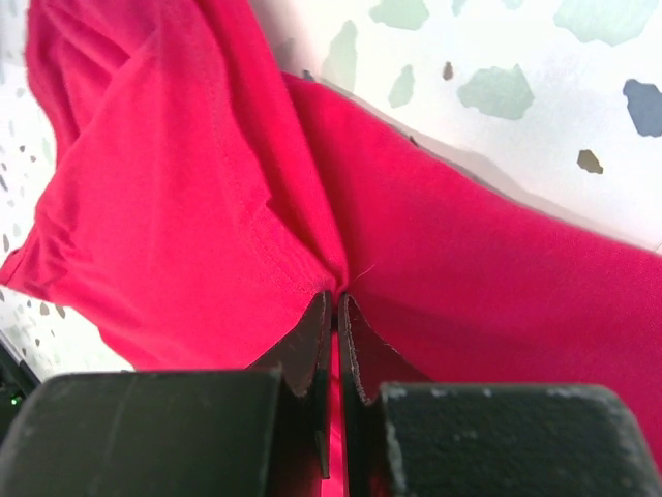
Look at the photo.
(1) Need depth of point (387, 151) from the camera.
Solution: 14.1 centimeters
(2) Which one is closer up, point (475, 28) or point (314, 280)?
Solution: point (475, 28)
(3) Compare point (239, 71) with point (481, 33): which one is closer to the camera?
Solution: point (481, 33)
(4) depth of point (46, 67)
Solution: 23.0 centimeters
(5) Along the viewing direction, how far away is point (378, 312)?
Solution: 15.5 centimeters
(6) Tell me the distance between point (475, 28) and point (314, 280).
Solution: 10.1 centimeters
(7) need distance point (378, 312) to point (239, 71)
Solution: 11.0 centimeters
